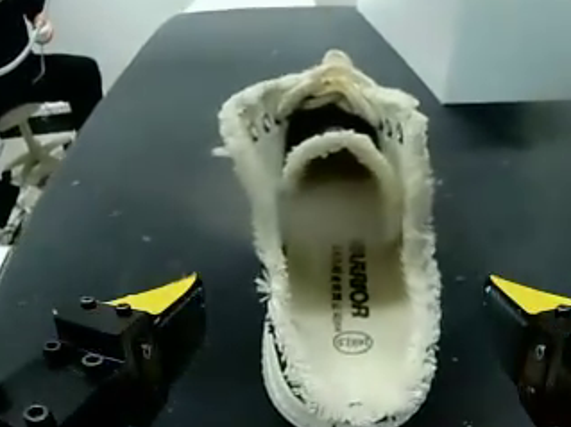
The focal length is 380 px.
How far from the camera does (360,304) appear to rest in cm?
16.9

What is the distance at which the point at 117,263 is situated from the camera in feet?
0.74

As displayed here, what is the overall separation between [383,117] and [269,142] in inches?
2.29

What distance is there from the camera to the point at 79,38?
143.0 cm

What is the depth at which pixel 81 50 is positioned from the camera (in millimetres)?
1475

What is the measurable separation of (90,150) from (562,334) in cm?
35.9

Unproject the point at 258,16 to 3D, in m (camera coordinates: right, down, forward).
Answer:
(-0.056, -0.336, 0.593)

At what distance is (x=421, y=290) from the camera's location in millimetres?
142

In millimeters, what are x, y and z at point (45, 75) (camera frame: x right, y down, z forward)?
(-882, -436, 1092)

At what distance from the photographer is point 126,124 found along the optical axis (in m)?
0.35

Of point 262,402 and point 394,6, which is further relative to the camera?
point 394,6

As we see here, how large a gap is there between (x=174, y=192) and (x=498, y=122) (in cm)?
30.6

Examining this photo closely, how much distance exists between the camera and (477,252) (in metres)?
0.21

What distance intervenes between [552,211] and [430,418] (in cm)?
18.4

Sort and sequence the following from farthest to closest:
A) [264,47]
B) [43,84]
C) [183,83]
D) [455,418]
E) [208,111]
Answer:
[43,84] > [264,47] > [183,83] > [208,111] > [455,418]

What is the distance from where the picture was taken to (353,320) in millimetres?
163

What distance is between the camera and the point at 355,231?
18.9cm

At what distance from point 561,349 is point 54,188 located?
0.34m

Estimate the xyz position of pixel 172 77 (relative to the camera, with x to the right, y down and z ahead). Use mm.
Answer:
(-140, -156, 420)

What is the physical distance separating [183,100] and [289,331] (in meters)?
0.30

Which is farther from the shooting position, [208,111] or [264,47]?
[264,47]

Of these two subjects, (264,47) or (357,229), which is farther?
(264,47)

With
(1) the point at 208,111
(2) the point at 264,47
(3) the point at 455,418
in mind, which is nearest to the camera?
(3) the point at 455,418
